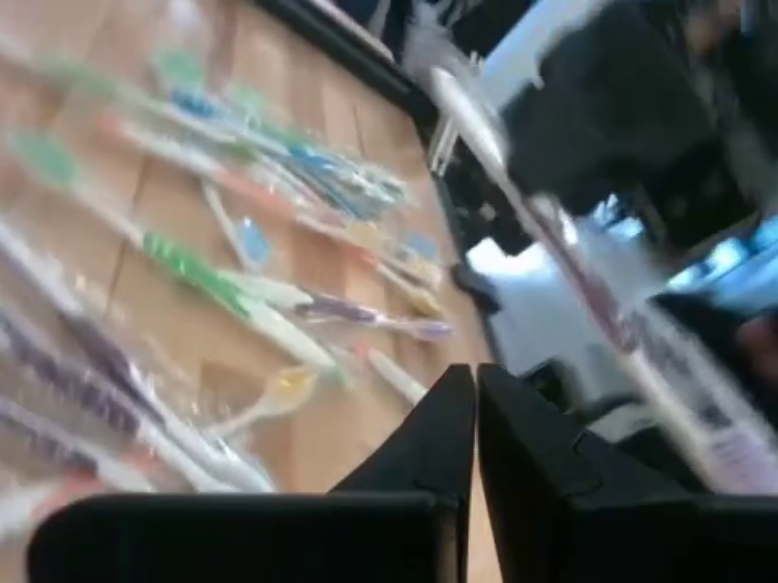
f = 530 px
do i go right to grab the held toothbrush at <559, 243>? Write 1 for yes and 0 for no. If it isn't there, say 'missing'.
1
